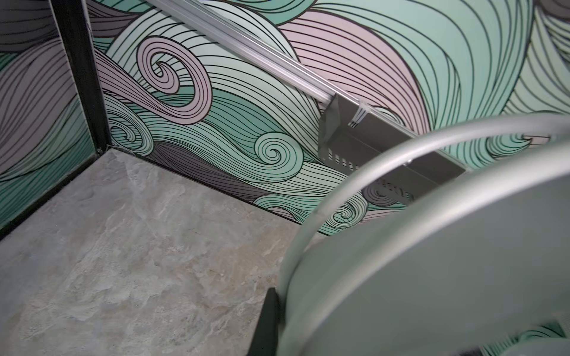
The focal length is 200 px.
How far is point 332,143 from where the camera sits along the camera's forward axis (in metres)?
0.309

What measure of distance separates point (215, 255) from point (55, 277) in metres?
0.282

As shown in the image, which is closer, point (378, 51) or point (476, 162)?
point (378, 51)

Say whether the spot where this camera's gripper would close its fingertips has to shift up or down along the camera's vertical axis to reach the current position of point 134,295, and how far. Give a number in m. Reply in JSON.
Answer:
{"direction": "down", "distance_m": 0.155}

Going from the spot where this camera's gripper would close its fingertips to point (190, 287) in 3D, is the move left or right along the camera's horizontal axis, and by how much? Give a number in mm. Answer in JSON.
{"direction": "left", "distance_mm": 198}

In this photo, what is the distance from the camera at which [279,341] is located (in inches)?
2.43

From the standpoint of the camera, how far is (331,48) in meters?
0.357

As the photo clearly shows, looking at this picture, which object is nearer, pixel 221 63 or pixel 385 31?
pixel 385 31

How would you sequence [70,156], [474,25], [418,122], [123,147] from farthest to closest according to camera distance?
[123,147] > [70,156] > [418,122] > [474,25]

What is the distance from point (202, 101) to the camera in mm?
464

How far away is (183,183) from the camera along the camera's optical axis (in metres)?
0.579

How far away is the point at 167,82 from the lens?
443 millimetres

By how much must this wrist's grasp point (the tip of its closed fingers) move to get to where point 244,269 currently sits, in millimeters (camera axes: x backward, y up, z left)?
(-414, -155, 91)

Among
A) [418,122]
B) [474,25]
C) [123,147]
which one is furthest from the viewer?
[123,147]

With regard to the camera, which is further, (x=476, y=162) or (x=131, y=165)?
(x=131, y=165)

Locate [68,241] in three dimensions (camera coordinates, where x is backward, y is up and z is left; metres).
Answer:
(-0.398, -0.109, 0.423)

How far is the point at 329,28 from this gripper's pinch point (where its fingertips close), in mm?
393

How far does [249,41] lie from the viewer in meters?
0.350

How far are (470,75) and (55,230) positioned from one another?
2.729 ft

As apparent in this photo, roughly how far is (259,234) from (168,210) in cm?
25.0

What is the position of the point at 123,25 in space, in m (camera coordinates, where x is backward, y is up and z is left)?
(-0.379, 0.281, 0.300)

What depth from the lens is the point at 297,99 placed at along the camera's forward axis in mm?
430

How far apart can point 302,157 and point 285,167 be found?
57mm

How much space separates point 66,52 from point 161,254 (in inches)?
16.79

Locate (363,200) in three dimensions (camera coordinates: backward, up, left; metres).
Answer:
(-0.597, -0.049, -0.248)

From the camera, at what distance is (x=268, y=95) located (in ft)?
1.421

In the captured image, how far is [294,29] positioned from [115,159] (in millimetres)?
540
